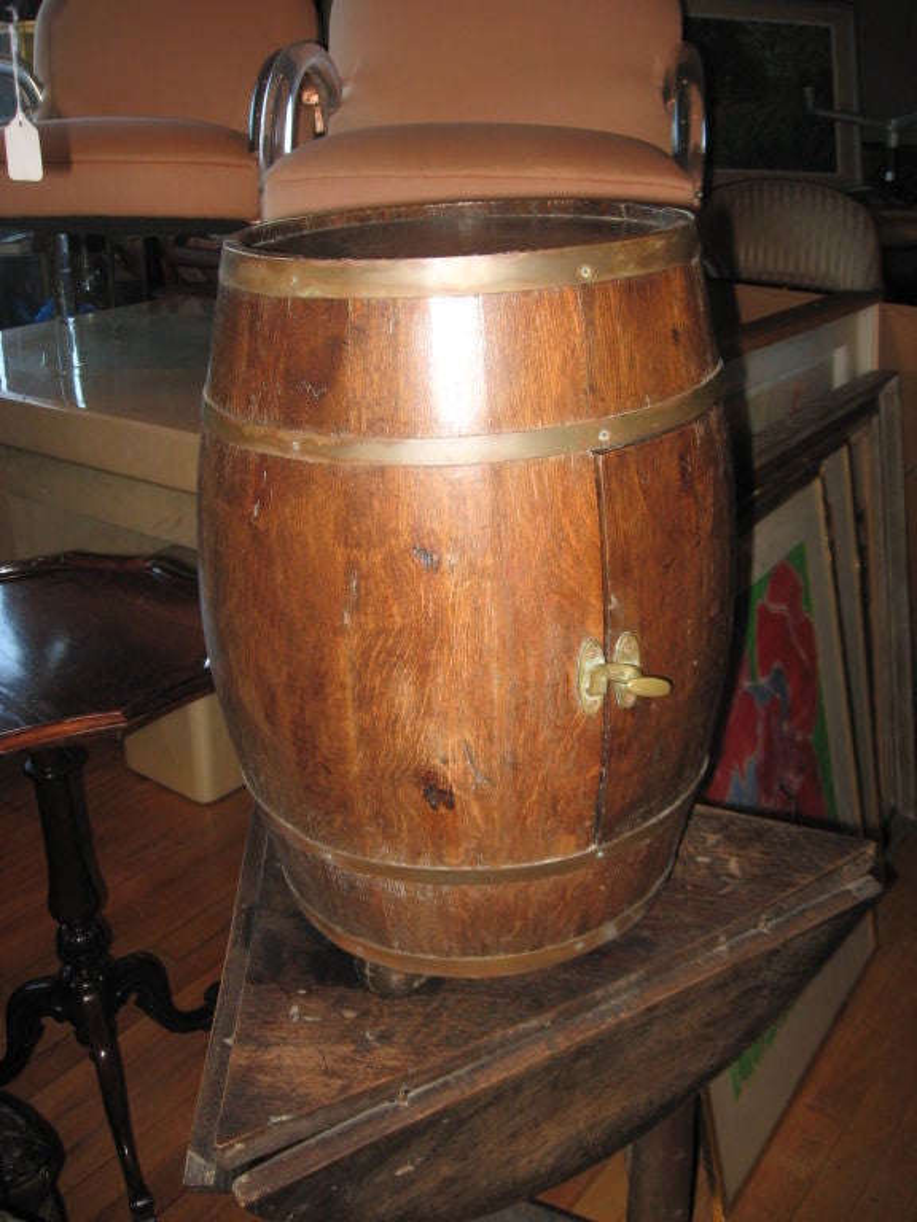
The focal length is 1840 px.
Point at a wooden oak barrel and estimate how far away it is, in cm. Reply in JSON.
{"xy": [467, 564], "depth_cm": 124.0}
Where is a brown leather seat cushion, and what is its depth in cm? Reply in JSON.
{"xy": [468, 167], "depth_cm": 211.1}
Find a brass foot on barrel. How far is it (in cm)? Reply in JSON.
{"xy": [389, 979], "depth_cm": 135.9}
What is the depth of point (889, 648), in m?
2.371
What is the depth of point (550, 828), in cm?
129.5
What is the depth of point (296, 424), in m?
1.246
